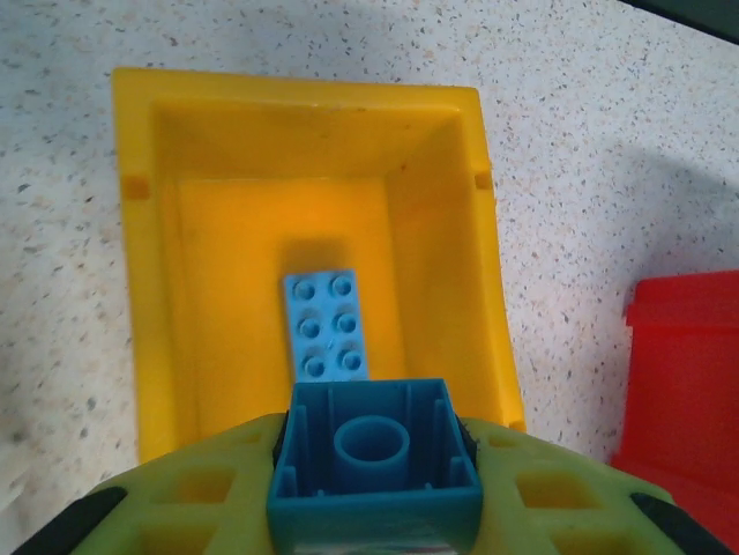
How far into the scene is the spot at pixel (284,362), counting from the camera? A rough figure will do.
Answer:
The spot at pixel (284,362) sits about 20 cm away.
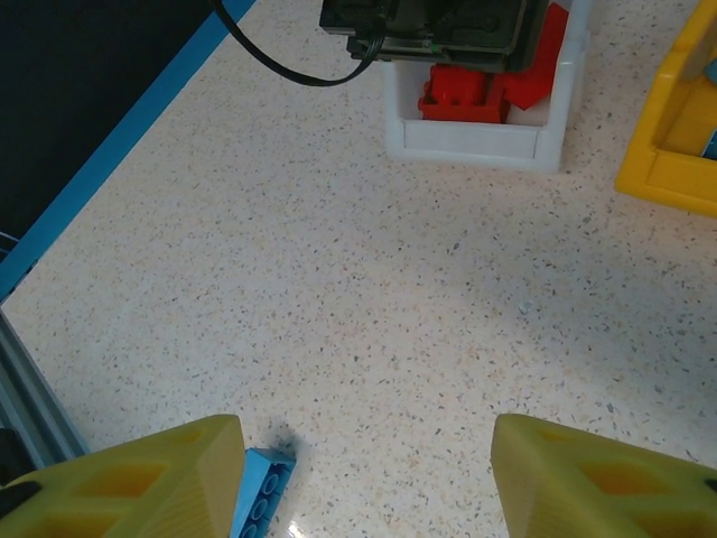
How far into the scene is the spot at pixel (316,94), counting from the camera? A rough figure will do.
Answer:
The spot at pixel (316,94) sits about 42 cm away.
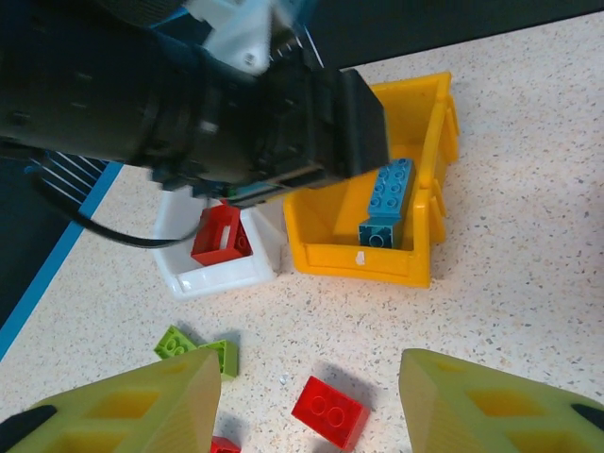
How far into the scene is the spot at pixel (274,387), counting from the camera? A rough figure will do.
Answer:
The spot at pixel (274,387) sits about 32 cm away.
